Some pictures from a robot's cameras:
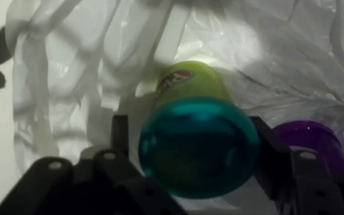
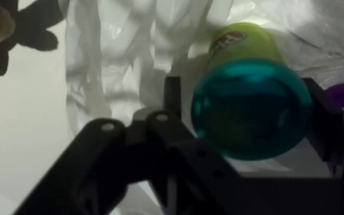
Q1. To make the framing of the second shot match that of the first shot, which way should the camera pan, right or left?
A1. right

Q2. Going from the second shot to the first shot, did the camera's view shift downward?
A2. no

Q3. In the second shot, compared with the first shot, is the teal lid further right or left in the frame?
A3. right

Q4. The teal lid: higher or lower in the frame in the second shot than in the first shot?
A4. higher

